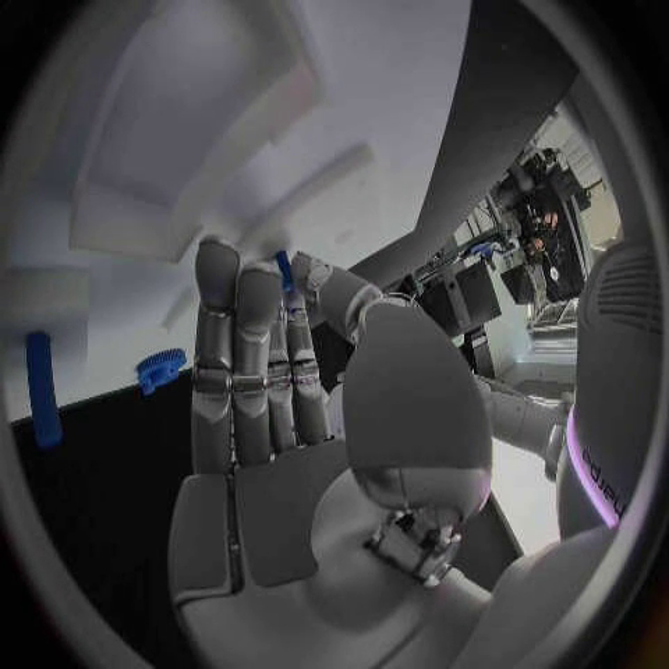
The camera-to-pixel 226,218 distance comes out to 7 centimeters.
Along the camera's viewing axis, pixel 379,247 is 22 centimeters out.
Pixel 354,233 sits 15 centimeters from the camera.
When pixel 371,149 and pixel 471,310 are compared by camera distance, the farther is pixel 471,310.
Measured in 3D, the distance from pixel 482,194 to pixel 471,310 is 98 centimeters.
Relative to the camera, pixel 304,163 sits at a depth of 7 centimeters.
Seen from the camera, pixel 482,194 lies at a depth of 19 centimeters.
